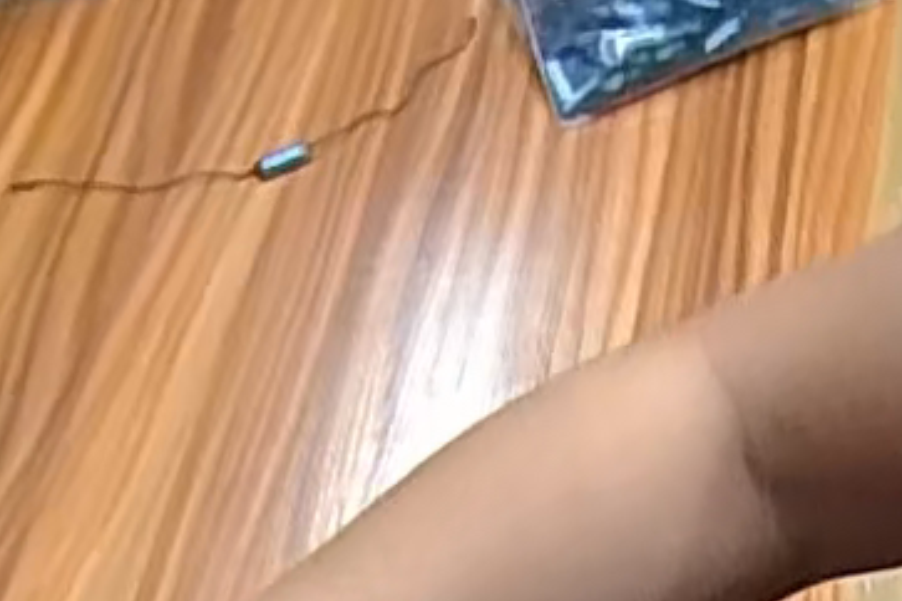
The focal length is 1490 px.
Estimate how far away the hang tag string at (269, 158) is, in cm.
66.9
